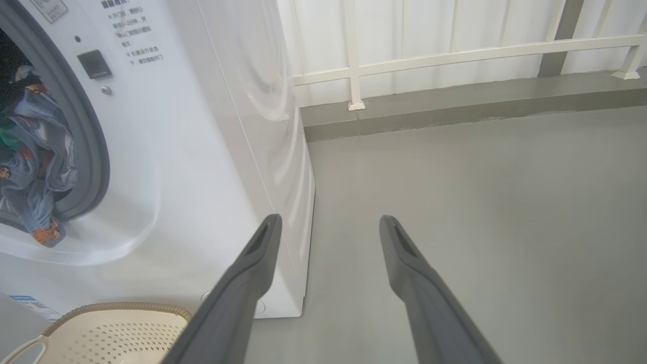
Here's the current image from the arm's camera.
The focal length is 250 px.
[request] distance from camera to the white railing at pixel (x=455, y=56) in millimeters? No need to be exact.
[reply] 963 millimeters.
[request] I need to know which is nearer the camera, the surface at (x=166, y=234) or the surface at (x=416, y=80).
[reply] The surface at (x=166, y=234).
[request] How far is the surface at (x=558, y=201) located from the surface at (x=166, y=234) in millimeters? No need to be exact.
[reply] 799 millimeters.
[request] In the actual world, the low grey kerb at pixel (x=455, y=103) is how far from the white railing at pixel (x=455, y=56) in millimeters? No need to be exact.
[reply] 184 millimeters.
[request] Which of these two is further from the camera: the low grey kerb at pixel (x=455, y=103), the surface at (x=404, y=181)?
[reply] The low grey kerb at pixel (x=455, y=103).
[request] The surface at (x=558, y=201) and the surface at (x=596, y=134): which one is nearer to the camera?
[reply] The surface at (x=558, y=201).
